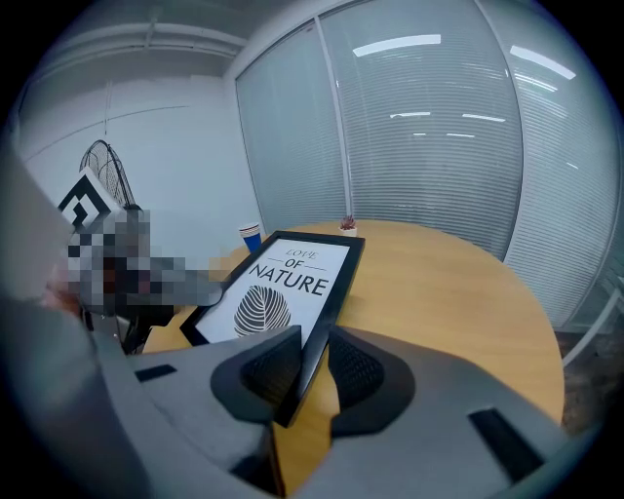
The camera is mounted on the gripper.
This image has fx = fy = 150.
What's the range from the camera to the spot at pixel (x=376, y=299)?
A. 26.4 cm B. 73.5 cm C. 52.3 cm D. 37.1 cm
A. 26.4 cm
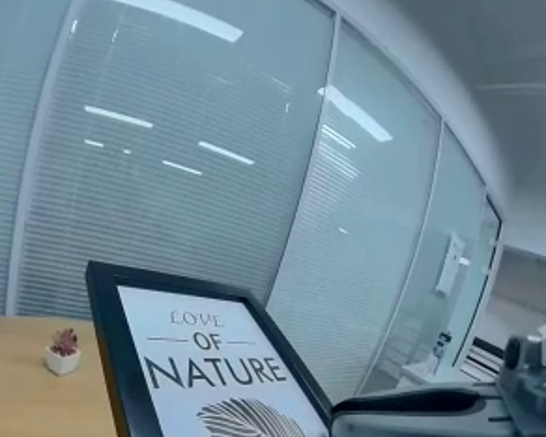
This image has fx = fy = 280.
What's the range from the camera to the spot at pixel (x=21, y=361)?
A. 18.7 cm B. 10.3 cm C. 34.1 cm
C. 34.1 cm
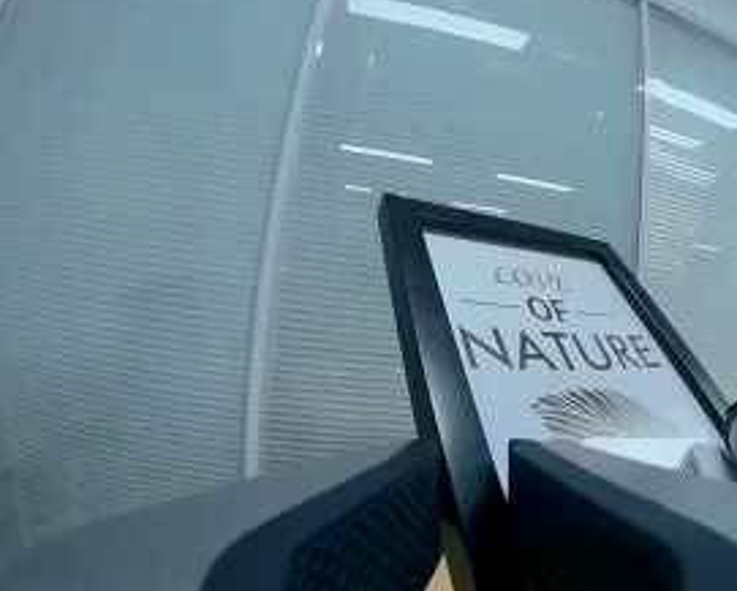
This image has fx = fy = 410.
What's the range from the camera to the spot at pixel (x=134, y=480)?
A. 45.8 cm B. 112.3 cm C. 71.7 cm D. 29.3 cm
B. 112.3 cm
